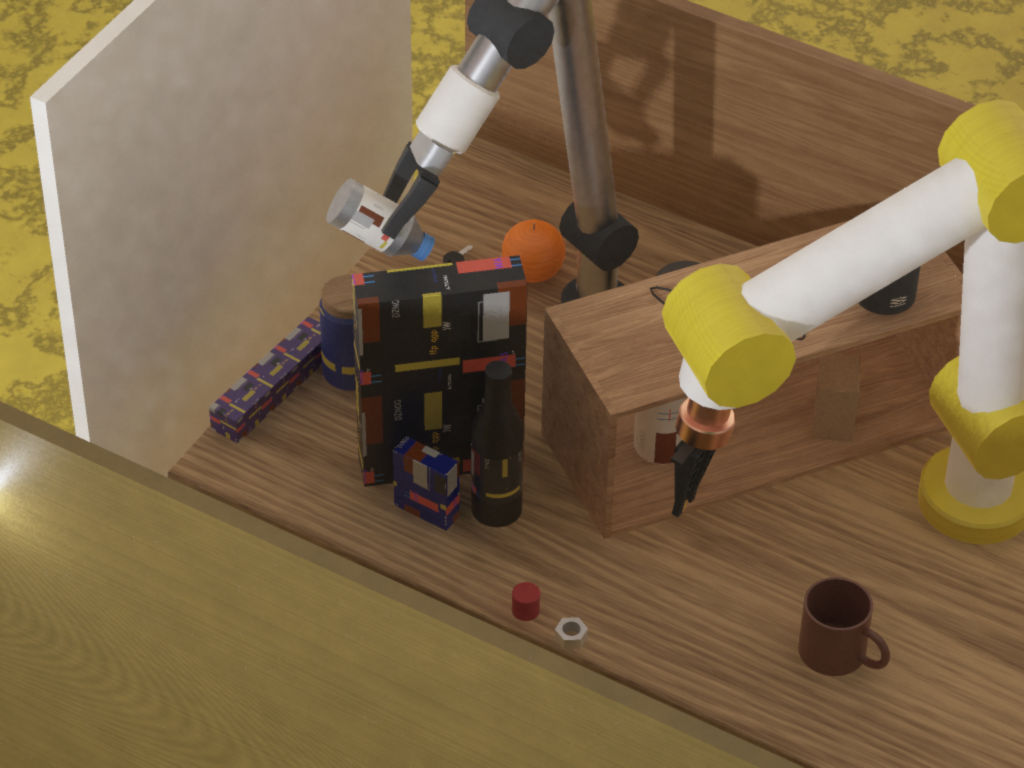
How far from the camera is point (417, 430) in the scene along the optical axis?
3.45m

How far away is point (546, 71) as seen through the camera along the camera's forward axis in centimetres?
379.4

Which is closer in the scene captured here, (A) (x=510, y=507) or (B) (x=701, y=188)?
(A) (x=510, y=507)

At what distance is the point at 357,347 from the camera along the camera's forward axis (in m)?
3.36

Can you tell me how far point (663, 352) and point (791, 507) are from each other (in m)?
0.27

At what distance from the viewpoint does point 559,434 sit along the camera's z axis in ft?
11.48

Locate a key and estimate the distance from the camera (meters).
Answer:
(456, 255), 3.774 meters

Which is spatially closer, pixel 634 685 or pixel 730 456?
pixel 634 685

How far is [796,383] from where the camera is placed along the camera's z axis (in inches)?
142.37

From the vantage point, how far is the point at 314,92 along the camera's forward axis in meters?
3.72

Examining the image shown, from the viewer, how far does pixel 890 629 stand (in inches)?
132.21

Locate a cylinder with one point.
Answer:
(526, 601)

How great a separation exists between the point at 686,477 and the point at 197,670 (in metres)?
0.58

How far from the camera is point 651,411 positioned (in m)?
3.46

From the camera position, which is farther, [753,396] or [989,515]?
[989,515]

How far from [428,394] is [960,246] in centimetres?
69.8

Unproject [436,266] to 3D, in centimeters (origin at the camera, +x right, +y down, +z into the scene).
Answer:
(-8.5, -13.2, 332.9)

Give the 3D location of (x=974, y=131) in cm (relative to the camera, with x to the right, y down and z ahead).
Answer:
(48.0, -26.2, 308.3)

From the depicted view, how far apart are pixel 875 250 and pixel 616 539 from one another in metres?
0.56
